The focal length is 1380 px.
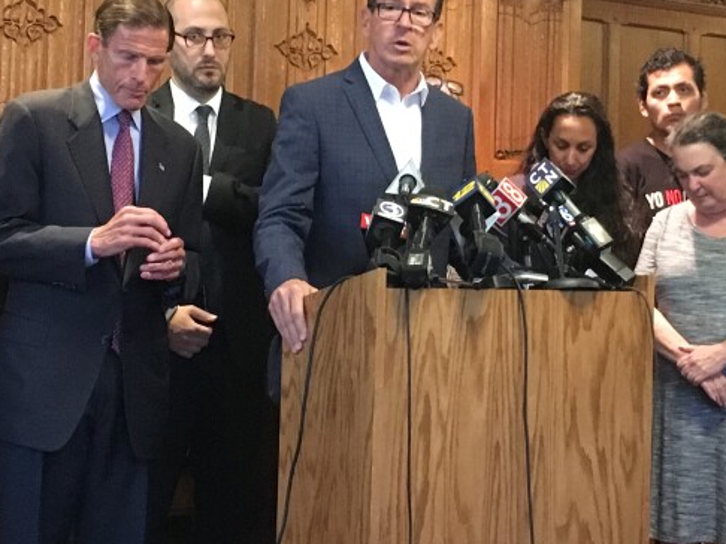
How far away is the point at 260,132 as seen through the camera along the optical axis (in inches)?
145

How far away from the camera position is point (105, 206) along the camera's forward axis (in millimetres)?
3019

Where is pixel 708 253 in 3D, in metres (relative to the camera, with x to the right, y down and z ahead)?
(0.85, -0.05, 3.35)

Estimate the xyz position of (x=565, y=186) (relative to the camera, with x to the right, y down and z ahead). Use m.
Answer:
(0.35, -0.15, 2.37)

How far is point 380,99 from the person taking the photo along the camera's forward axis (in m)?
2.82

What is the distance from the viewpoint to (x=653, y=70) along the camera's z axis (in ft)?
13.1

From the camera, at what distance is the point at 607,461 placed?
2330mm

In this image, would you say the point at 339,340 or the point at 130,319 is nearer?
the point at 339,340

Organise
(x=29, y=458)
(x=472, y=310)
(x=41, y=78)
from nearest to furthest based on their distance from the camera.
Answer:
(x=472, y=310)
(x=29, y=458)
(x=41, y=78)

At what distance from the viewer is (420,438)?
2173mm

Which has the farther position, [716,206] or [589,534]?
[716,206]

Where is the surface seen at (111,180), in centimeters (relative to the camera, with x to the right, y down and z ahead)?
(-55, -20, 305)

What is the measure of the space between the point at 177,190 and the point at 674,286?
123 centimetres

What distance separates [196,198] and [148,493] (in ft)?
2.21

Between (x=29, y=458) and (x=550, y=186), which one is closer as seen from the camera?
(x=550, y=186)

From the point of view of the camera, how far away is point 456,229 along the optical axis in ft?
7.61

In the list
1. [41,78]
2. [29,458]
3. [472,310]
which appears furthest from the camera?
[41,78]

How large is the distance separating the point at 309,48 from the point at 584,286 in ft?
8.73

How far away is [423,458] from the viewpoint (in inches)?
85.7

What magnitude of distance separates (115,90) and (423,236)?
3.58 ft

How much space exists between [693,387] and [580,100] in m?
0.97

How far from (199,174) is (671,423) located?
4.18ft

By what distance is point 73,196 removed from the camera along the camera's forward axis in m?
2.99
